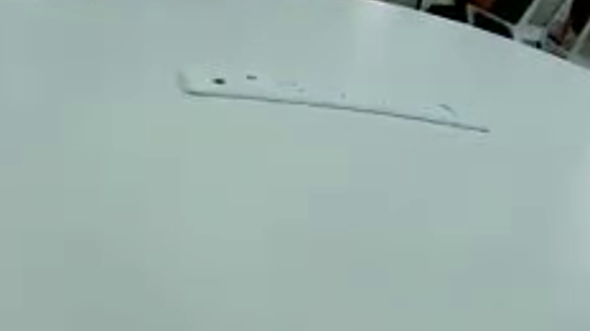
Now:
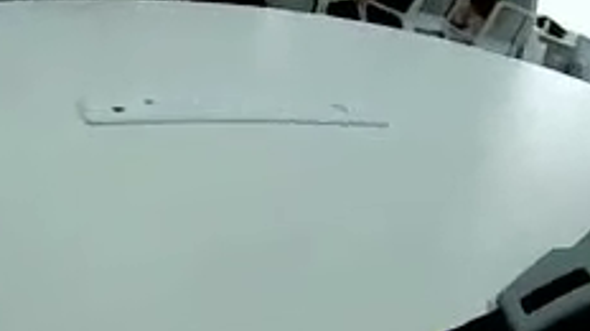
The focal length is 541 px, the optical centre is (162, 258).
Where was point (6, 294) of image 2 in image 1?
[81, 261]
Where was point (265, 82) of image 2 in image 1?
[368, 73]
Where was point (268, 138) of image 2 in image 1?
[368, 130]
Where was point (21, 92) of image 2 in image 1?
[116, 57]
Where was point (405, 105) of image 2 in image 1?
[507, 114]
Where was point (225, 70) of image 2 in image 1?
[327, 56]
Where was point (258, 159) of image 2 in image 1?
[357, 150]
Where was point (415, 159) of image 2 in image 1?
[515, 170]
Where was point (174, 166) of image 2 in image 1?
[270, 148]
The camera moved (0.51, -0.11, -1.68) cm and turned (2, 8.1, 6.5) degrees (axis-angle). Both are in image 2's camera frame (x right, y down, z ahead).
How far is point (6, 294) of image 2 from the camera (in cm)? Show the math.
Same point in image 1: (81, 261)
Lens distortion: small
Corrected for the turn = (81, 261) rotated by (-2, -8.1, -6.5) degrees = (3, 294)
Parallax in x = 3 − 6 = -3 px, too small to triangulate
Depth ≈ 24.8 cm
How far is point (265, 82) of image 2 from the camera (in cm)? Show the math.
Same point in image 1: (368, 73)
Lens distortion: too large to triangulate
Depth ≈ 53.0 cm
